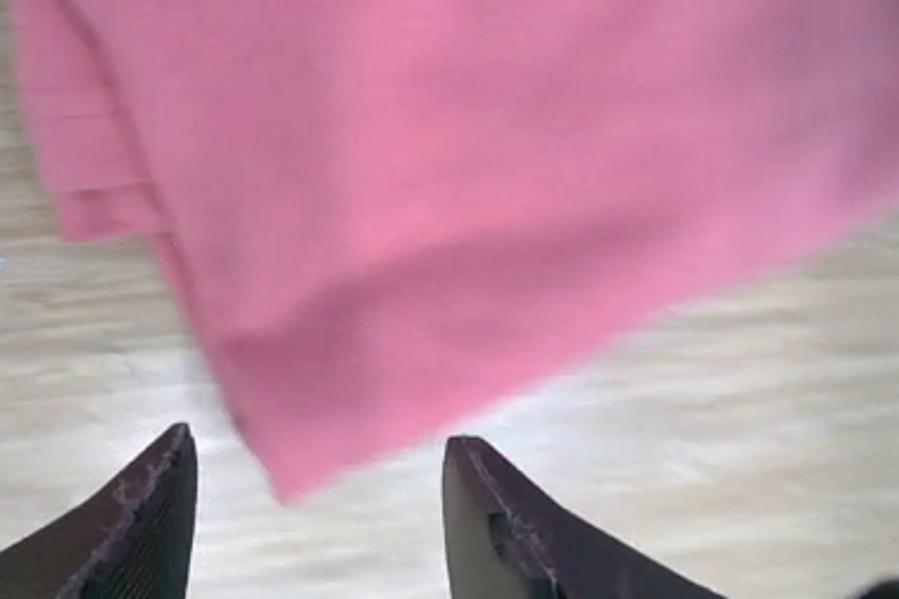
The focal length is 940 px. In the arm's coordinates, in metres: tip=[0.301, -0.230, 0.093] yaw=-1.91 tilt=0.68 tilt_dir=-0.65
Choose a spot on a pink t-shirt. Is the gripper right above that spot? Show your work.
Pink t-shirt: at (457, 65)
Where the gripper would land: (260, 358)
Error right in the picture ≈ 0.043 m
Error up in the picture ≈ 0.063 m
Picture right, in the arm's axes = (cos(yaw), sin(yaw)) = (cos(-1.91), sin(-1.91)) = (-0.333, -0.943)
Picture up, in the arm's axes = (-sin(yaw), cos(yaw)) = (0.943, -0.333)
Move = error right × picture right + error up × picture up = 0.043 × (-0.333, -0.943) + 0.063 × (0.943, -0.333) = (0.045, -0.062) m
Target = tip + move = (0.301, -0.230) + (0.045, -0.062) = (0.346, -0.292) m
Distance to move = √(0.045² + (-0.062)²) = 0.077 m
Lined up (within 0.02 m)? 0.077 ≥ 0.02, so no
